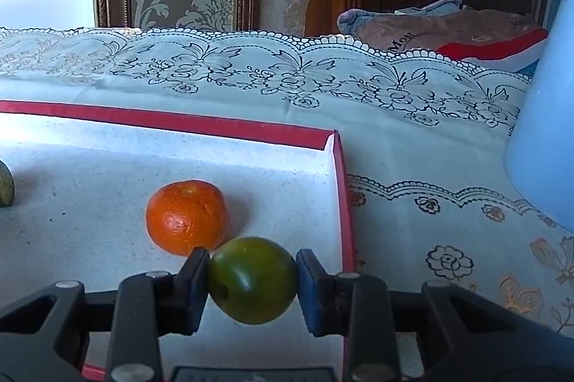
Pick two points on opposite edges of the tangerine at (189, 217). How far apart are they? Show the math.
Real span ≈ 4.5 cm
Edges: (145, 225), (228, 210)
Span in the image = √((228 − 145)² + (225 − 210)²) = 84 px
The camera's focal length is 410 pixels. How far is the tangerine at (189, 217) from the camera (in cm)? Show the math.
Depth = focal length × real span ÷ span in the image = 410 × 4.5 ÷ 84 = 22.0 cm
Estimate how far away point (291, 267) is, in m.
0.132
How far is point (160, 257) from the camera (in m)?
0.217
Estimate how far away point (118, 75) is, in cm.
45.0
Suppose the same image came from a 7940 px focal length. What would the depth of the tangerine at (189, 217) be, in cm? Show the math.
Depth = focal length × real span ÷ span in the image = 7940 × 4.5 ÷ 84 = 425.4 cm
